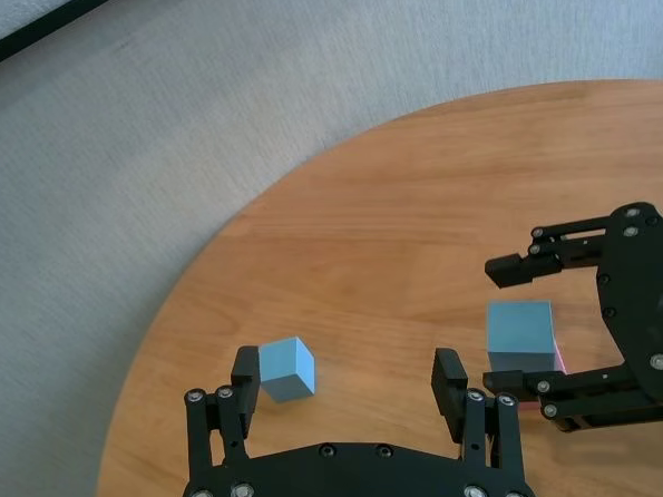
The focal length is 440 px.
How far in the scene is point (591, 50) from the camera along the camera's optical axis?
0.798 metres

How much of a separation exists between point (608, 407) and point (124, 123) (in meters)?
0.421

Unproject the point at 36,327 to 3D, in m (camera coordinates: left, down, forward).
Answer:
(0.297, 0.079, 0.427)

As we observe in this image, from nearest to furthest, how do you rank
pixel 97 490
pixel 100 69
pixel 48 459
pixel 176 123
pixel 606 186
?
pixel 97 490, pixel 606 186, pixel 100 69, pixel 176 123, pixel 48 459

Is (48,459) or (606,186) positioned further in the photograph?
(48,459)

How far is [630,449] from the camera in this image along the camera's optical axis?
0.713ft

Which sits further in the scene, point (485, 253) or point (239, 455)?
point (485, 253)

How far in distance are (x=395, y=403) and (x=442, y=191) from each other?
20.6 cm

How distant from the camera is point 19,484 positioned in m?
0.481

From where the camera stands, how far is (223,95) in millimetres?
448

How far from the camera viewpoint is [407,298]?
0.333m

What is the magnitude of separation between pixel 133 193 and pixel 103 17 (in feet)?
0.517

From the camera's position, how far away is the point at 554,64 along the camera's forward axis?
751 mm

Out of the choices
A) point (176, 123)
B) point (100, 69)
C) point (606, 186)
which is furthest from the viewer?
point (176, 123)

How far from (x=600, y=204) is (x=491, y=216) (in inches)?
2.99

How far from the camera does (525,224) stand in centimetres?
34.0

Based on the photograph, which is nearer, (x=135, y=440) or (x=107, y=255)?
(x=135, y=440)

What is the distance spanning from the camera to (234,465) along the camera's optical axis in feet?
0.358

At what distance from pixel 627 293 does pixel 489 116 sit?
32.3 cm

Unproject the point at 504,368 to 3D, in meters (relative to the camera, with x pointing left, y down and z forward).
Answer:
(-0.087, 0.060, 0.221)

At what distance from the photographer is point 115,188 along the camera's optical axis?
1.384 feet

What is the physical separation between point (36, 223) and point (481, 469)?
42.7cm

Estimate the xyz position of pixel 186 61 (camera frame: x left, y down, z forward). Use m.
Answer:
(0.139, -0.179, 0.414)
